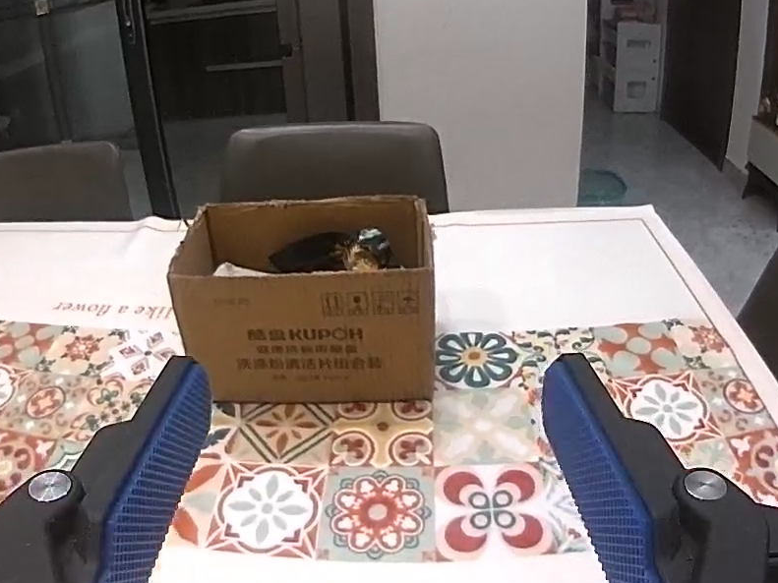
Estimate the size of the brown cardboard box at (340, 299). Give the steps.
Physical size ~ 22.4 cm
Endpoints: (174, 307), (434, 296)
Size in pixels = sqrt((434 - 174)**2 + (307 - 296)**2) = 260 px
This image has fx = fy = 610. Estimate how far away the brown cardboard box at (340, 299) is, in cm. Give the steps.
Distance = focal length * physical size / size in pixels = 610 * 22.4 / 260 = 52.6 cm
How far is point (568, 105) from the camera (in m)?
1.654
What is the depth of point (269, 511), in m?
0.442
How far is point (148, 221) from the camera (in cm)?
94.5
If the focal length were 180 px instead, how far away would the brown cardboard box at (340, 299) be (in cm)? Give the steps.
Distance = focal length * physical size / size in pixels = 180 * 22.4 / 260 = 15.5 cm
